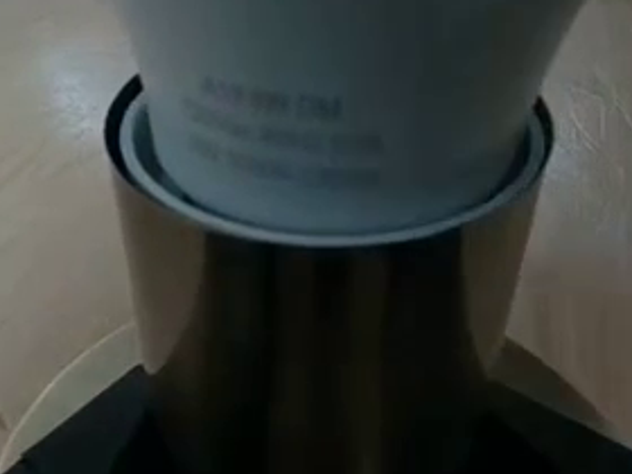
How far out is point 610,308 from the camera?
0.168 metres

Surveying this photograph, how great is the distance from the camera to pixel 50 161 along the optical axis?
21.4 centimetres

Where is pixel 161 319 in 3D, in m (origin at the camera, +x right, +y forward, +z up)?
(-0.015, 0.069, -0.008)

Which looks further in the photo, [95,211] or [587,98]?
[587,98]

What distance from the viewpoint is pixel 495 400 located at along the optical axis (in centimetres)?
9.2

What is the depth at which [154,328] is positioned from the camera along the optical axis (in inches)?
2.78

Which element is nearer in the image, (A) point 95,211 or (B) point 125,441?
(B) point 125,441

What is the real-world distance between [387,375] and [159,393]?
27 mm

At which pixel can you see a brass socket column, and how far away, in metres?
[337, 423], 0.068 metres

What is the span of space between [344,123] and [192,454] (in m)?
0.043

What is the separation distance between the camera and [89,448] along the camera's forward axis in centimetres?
7.4

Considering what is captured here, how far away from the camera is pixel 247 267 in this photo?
58 mm

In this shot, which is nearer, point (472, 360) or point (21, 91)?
point (472, 360)

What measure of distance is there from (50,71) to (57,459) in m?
0.223

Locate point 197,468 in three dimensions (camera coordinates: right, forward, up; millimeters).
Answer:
(-13, 78, -25)

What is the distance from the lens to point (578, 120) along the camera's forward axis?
0.236m

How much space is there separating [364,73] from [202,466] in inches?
1.87

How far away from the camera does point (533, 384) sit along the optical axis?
13.9 centimetres
